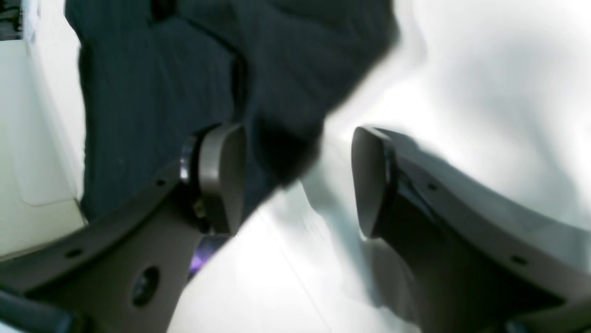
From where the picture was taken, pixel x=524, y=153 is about 9.9 centimetres away.
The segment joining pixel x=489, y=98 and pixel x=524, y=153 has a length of 2.5 centimetres.
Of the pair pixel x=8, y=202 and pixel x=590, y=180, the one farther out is pixel x=8, y=202.
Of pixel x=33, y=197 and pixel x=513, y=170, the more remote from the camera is pixel x=33, y=197.
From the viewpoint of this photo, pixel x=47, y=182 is 61.8 centimetres away.
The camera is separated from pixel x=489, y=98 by 10.2 centimetres.
